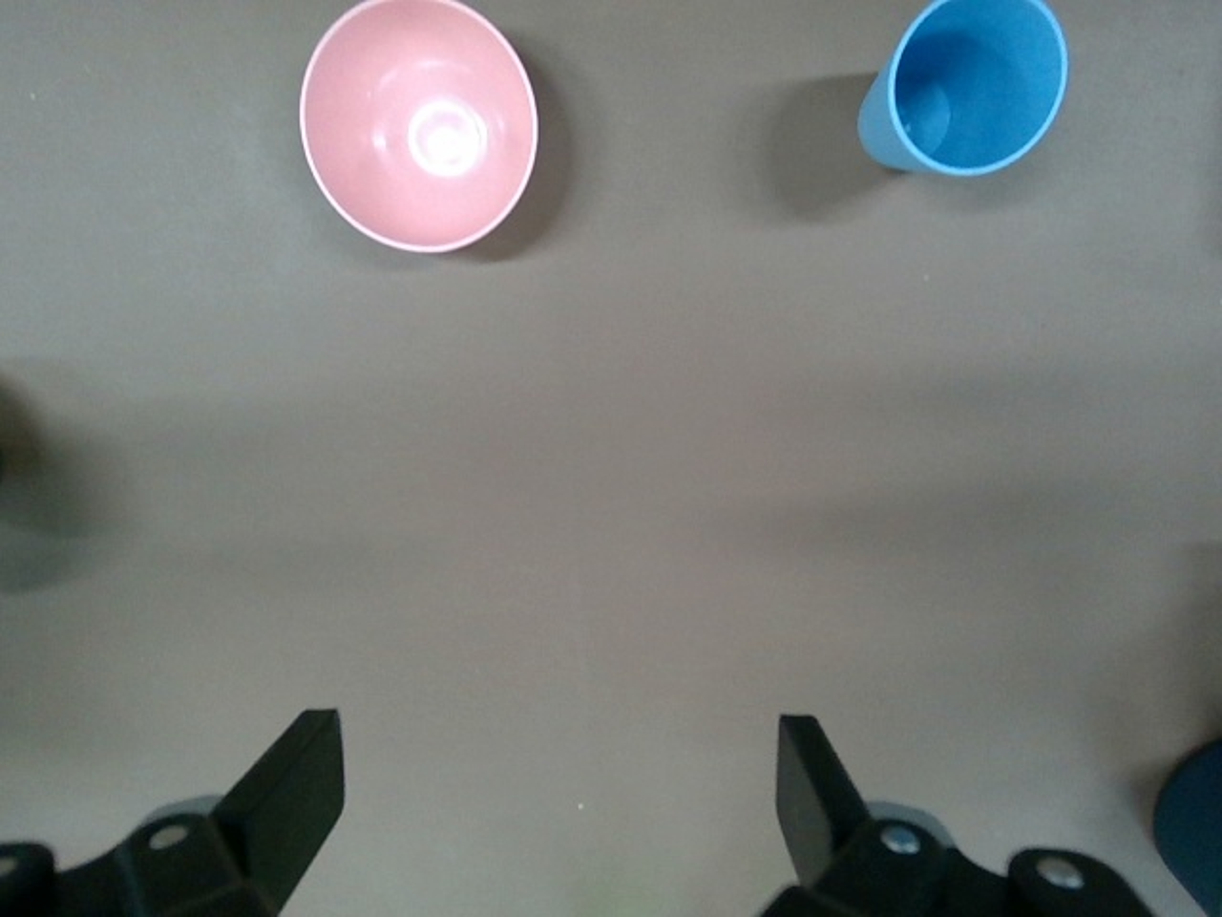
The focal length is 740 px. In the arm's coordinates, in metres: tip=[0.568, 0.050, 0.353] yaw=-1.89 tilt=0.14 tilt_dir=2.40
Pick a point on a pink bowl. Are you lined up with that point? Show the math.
Pink bowl: at (417, 125)
Where the gripper would land: (624, 421)
Offset right in the picture ≈ -0.125 m
Offset up in the picture ≈ 0.191 m
Picture right, in the arm's axes = (cos(yaw), sin(yaw)) = (cos(-1.89), sin(-1.89)) = (-0.314, -0.949)
Picture up, in the arm's axes = (-sin(yaw), cos(yaw)) = (0.949, -0.314)
Move = offset right · picture right + offset up · picture up = -0.125 · (-0.314, -0.949) + 0.191 · (0.949, -0.314) = (0.221, 0.059) m
Goal = tip + move = (0.568, 0.050) + (0.221, 0.059) = (0.789, 0.109) m
Distance to move = √(0.221² + 0.059²) = 0.229 m
Lined up (within 0.02 m)? 0.229 ≥ 0.02, so no
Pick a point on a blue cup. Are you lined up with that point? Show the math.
Blue cup: at (967, 85)
Where the gripper would land: (624, 421)
Offset right in the picture ≈ 0.202 m
Offset up in the picture ≈ 0.203 m
Picture right, in the arm's axes = (cos(yaw), sin(yaw)) = (cos(-1.89), sin(-1.89)) = (-0.314, -0.949)
Picture up, in the arm's axes = (-sin(yaw), cos(yaw)) = (0.949, -0.314)
Move = offset right · picture right + offset up · picture up = 0.202 · (-0.314, -0.949) + 0.203 · (0.949, -0.314) = (0.129, -0.255) m
Goal = tip + move = (0.568, 0.050) + (0.129, -0.255) = (0.697, -0.205) m
Distance to move = √(0.129² + (-0.255)²) = 0.286 m
Lined up (within 0.02 m)? 0.286 ≥ 0.02, so no
